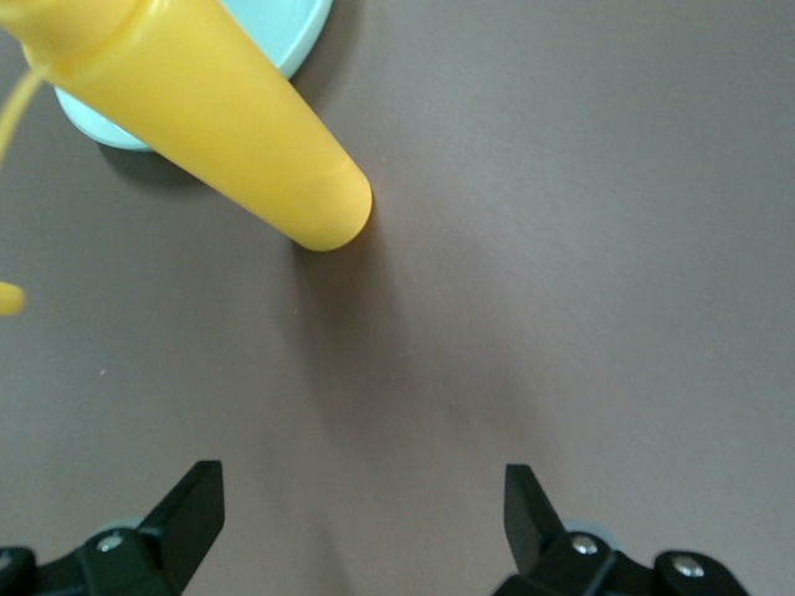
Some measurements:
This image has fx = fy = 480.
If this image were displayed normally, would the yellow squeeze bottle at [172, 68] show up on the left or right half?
Left
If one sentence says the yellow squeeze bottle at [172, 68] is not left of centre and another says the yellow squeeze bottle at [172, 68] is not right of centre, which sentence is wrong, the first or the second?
The first
